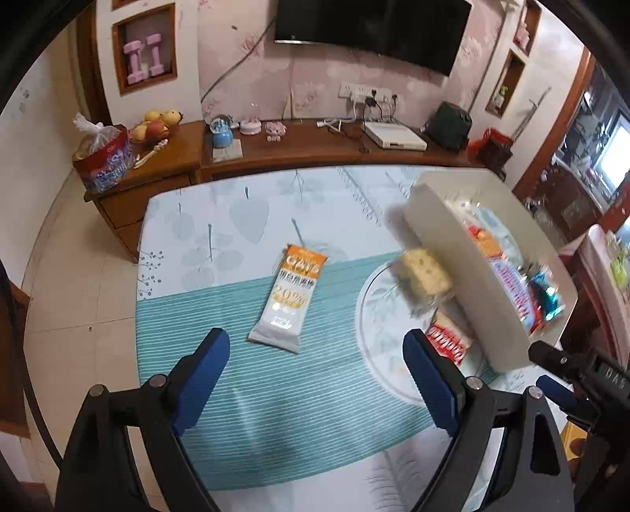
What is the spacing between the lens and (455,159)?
122.0cm

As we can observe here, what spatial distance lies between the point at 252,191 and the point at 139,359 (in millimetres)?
285

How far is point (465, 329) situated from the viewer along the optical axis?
265mm

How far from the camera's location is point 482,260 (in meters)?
0.225

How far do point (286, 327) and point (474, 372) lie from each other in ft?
0.803

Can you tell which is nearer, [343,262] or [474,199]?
[343,262]

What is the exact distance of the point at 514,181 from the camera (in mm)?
1440

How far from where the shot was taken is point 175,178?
2.267 feet

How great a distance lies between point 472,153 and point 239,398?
1.977 meters

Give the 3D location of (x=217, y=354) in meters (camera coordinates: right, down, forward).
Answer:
(-0.042, 0.038, 0.094)

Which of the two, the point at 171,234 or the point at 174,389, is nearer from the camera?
the point at 174,389

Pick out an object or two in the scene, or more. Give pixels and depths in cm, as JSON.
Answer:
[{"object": "white bin", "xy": [445, 232], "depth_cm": 27.3}, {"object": "wooden sideboard", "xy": [299, 146], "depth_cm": 96.7}, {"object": "red-and-white cookie pack", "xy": [449, 345], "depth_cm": 23.9}, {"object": "pale cracker pack", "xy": [425, 274], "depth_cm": 27.4}, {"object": "orange-and-white oat bar", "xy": [289, 297], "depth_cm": 24.8}, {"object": "teal-and-white patterned cloth", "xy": [276, 414], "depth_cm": 20.0}]

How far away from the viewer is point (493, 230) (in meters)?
0.308

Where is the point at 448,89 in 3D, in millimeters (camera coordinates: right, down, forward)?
(907, -1196, 1111)

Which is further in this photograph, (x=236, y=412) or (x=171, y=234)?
(x=171, y=234)

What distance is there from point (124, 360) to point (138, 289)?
823mm

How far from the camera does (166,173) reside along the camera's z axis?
0.661 m

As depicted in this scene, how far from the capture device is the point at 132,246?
86.4 centimetres
